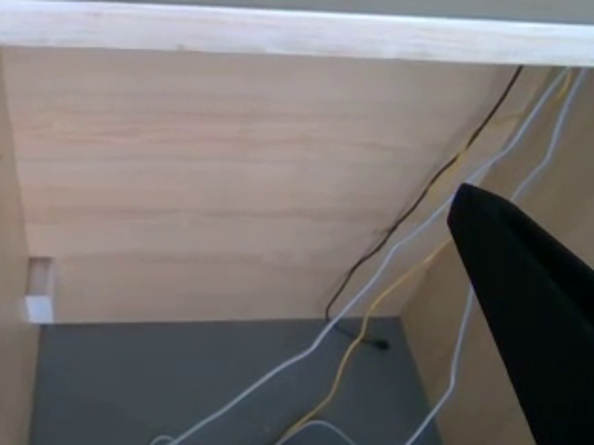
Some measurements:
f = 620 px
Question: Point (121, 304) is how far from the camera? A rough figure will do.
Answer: 112 centimetres

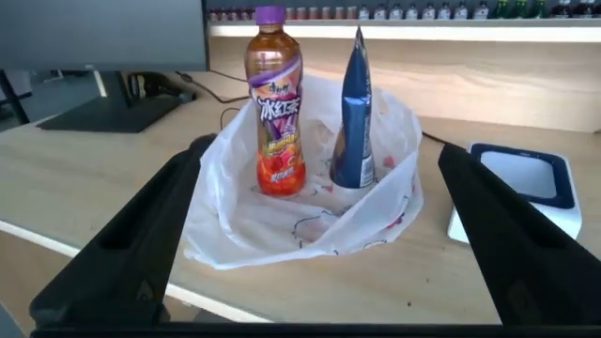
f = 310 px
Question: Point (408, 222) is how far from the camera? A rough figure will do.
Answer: 34 centimetres

